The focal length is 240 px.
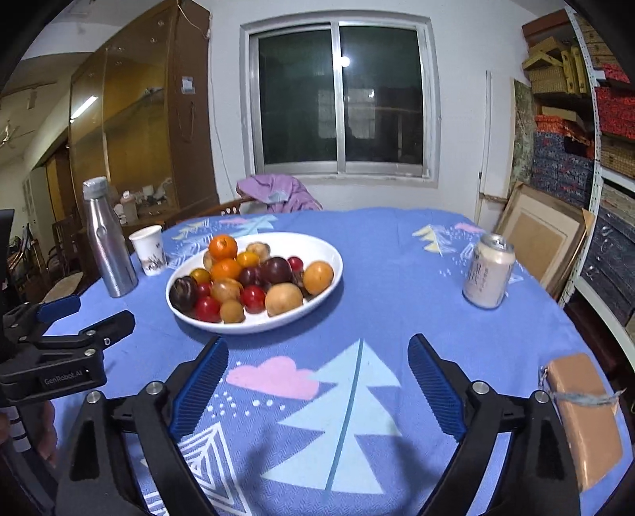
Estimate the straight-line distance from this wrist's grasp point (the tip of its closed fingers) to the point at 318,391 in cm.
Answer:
10.3

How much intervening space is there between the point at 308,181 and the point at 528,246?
1.305m

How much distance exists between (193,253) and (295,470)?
459mm

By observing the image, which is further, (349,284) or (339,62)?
(339,62)

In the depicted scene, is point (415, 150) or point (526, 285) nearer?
point (526, 285)

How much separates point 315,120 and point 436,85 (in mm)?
784

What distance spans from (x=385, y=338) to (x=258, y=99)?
63.51 inches

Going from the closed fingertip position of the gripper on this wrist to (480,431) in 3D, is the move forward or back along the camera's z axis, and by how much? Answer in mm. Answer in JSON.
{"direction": "back", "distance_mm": 83}

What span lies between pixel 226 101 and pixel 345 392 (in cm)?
160.8

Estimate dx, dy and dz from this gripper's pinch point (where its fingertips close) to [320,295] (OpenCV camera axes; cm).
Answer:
(0.1, -0.9, 13.8)

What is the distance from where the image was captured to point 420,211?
60.9 centimetres

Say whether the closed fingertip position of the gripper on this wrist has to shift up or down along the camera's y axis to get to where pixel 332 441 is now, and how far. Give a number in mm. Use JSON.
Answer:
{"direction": "down", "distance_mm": 98}

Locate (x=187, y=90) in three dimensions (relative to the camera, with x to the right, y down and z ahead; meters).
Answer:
(-0.720, -0.986, 0.921)

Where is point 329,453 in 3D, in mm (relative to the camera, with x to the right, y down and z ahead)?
(8, 139, 148)

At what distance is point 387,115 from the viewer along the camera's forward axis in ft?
4.011

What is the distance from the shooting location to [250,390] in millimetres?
203

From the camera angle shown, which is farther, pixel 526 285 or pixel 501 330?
pixel 526 285

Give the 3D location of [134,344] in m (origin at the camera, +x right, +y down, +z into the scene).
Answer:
(-0.243, 0.097, 0.243)

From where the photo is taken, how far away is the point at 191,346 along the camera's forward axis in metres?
0.250

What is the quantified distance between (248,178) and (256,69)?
0.822 m

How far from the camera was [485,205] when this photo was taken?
122.9 cm

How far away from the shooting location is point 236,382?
0.692 feet

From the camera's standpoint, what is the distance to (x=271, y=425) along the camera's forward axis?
0.172 m

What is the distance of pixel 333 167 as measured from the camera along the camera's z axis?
143.4 centimetres

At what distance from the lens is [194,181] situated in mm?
1197

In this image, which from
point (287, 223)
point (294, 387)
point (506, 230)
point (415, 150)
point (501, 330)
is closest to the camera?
point (294, 387)

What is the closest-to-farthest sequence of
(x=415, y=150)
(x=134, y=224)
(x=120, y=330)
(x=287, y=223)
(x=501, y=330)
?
(x=120, y=330), (x=501, y=330), (x=287, y=223), (x=134, y=224), (x=415, y=150)
